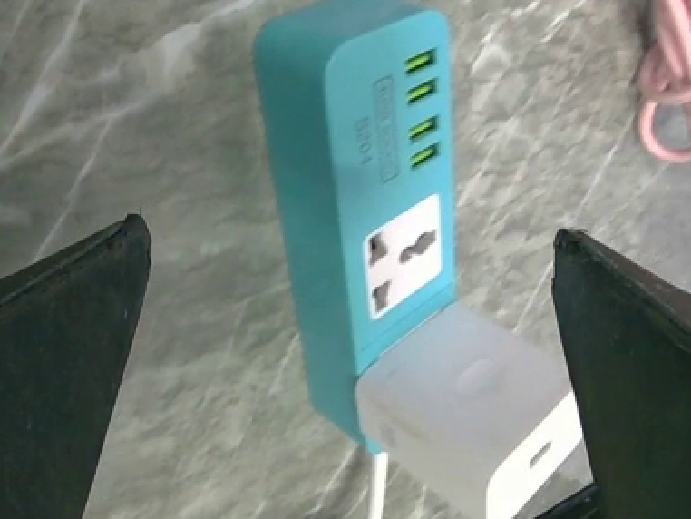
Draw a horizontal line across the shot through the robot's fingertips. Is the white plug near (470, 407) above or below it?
below
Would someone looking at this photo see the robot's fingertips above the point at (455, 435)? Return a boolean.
true
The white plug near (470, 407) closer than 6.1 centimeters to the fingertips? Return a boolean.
false
